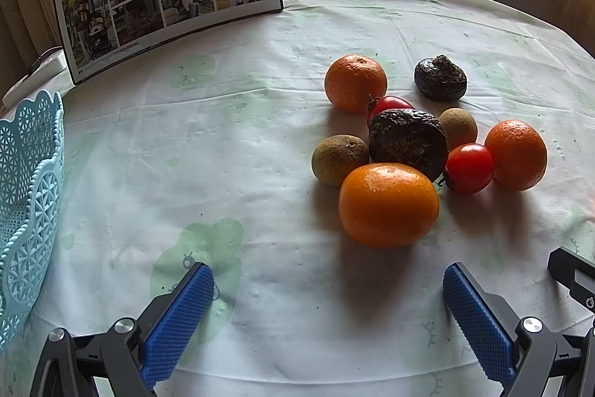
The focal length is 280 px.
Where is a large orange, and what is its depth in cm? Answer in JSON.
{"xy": [389, 204], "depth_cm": 10.0}
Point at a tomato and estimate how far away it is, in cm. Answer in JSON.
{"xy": [470, 165], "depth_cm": 12.4}
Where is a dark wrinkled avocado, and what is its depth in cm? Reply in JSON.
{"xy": [406, 135], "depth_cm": 11.6}
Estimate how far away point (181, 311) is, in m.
0.081
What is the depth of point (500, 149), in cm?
12.4
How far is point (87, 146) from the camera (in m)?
0.163
